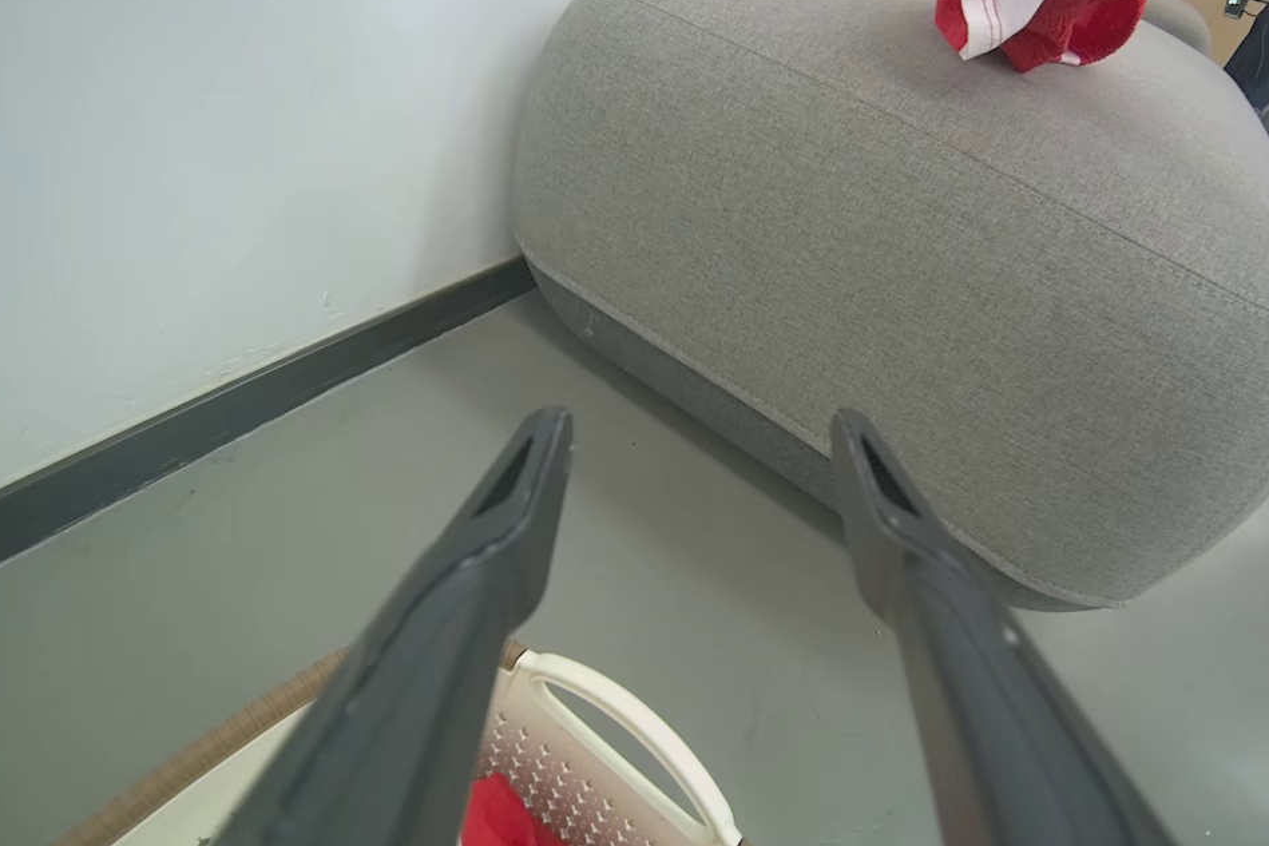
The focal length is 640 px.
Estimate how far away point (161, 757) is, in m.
0.318
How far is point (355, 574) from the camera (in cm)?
41.5
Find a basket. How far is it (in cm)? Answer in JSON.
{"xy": [581, 786], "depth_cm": 27.9}
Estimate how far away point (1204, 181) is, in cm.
36.1
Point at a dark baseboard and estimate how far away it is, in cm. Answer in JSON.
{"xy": [4, 525], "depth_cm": 34.8}
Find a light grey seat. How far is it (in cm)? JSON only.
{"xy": [979, 251], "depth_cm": 34.9}
